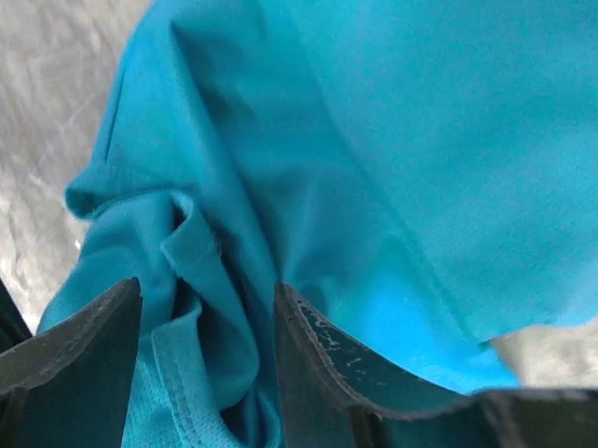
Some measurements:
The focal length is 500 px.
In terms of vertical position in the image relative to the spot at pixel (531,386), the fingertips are further up.
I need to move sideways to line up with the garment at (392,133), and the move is 59 millimeters right.
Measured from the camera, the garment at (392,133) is 161 millimeters away.
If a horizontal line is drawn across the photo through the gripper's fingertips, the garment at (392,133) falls above it.
